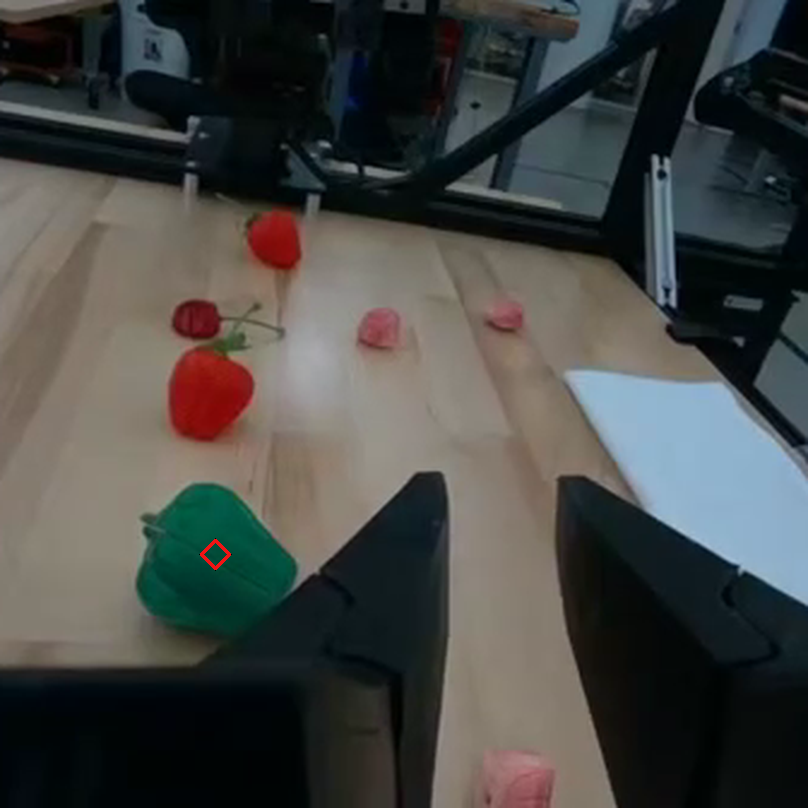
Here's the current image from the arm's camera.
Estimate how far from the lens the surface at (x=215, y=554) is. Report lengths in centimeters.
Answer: 26.1 centimeters
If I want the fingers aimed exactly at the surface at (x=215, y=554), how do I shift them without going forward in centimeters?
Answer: left: 8.3 centimeters and down: 8.8 centimeters
